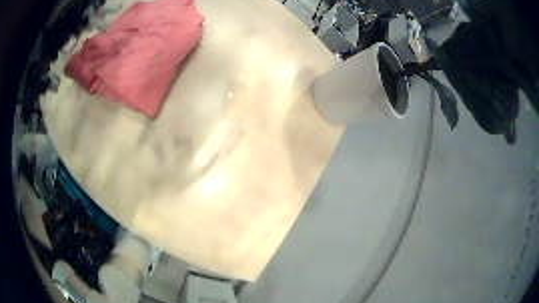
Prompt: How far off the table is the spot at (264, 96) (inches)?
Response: 0.0 inches

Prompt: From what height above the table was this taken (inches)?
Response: 13.8 inches

